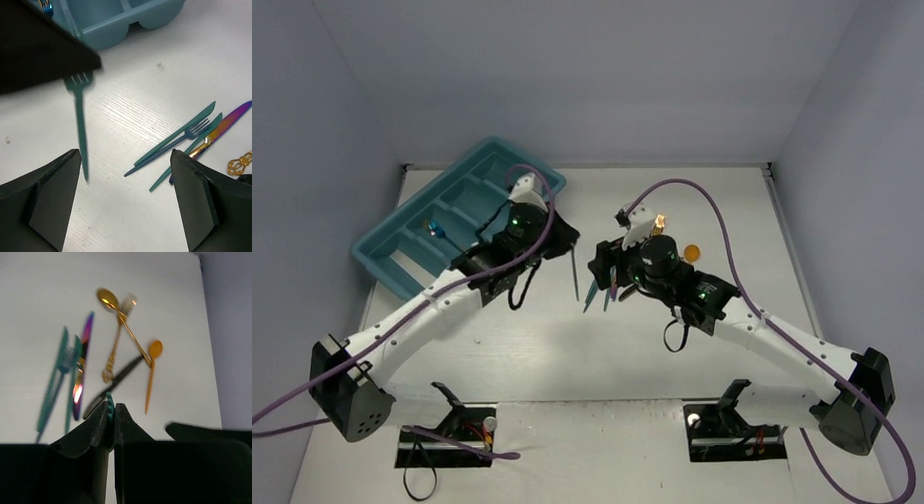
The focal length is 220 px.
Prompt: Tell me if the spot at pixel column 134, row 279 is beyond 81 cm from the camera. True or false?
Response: false

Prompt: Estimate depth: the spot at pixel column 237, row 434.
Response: 20.8 cm

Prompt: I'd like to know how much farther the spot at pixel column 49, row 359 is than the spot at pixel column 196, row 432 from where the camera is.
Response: 15.2 cm

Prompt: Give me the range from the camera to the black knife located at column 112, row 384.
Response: 44.5 cm

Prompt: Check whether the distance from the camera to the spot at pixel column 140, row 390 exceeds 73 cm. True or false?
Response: false

